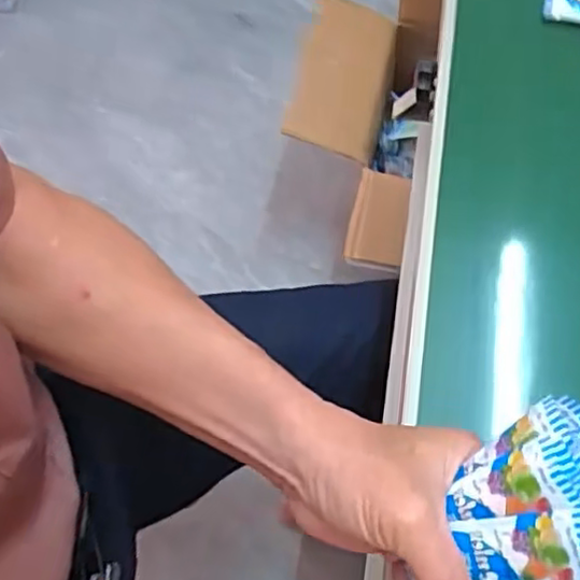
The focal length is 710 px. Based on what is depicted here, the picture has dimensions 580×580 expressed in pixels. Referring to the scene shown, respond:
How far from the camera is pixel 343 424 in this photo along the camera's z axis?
368 millimetres

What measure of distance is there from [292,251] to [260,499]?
1.278 ft

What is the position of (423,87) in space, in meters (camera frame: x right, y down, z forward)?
(0.114, -0.172, 0.582)

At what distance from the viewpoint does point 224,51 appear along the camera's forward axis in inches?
52.62

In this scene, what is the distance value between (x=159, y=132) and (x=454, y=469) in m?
1.02

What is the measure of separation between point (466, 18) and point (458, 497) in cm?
53.3

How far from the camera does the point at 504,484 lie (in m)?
0.32

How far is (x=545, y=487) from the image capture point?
1.016 ft

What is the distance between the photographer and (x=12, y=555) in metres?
0.39

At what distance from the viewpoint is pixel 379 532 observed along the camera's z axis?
13.04 inches

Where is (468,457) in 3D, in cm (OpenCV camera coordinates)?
(8.9, 8.3, 34.6)

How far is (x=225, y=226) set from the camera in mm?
1211

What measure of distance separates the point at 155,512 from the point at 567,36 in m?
0.58

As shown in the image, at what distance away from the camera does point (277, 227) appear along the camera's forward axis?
46.25 inches

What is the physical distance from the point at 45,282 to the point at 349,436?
176 mm

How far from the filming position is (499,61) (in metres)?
0.73

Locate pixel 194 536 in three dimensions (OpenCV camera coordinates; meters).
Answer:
(-0.124, 0.336, 1.032)

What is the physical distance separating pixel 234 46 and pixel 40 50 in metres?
0.34
